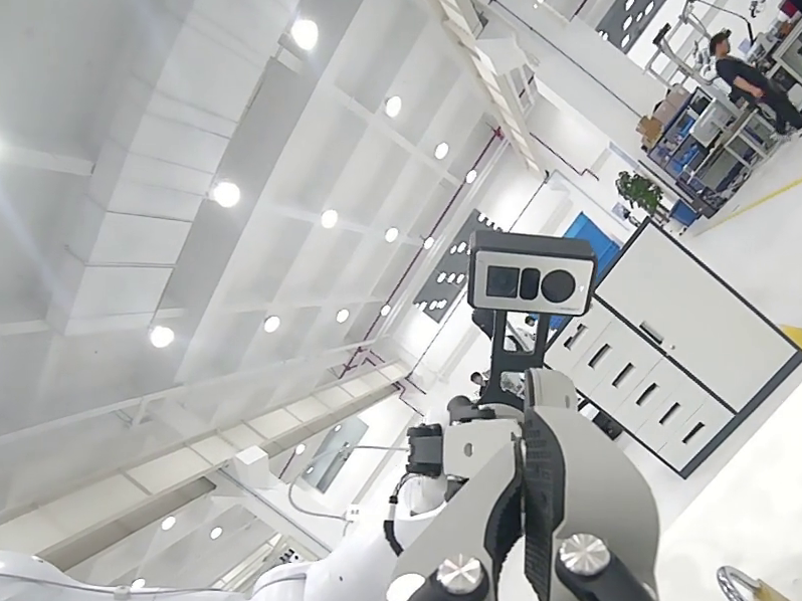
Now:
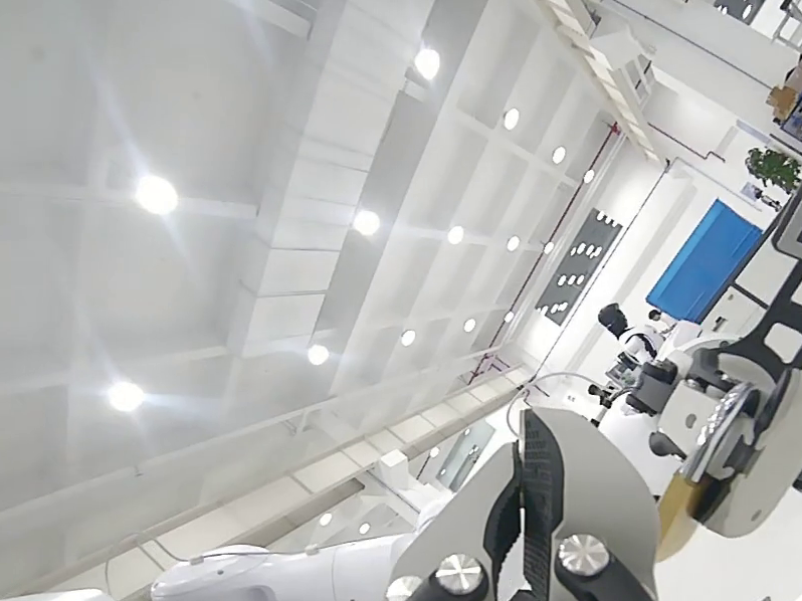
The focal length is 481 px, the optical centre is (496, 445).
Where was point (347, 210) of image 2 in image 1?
[202, 177]
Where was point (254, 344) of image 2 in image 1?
[81, 320]
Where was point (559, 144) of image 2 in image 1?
[442, 139]
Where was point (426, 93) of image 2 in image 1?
[302, 65]
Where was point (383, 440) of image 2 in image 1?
[239, 435]
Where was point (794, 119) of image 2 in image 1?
[659, 148]
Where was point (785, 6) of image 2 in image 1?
[657, 41]
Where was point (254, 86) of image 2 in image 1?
[99, 28]
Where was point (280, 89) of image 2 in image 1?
[131, 35]
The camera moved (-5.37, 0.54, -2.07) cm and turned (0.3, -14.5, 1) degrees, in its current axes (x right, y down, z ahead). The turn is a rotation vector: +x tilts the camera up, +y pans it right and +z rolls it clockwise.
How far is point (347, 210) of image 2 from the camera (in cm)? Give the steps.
In image 1: (202, 177)
Lens distortion: too large to triangulate
Depth by eye ≈ 376.4 cm
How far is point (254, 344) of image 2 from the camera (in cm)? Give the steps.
In image 1: (81, 320)
Lens distortion: too large to triangulate
Depth by eye ≈ 387.3 cm
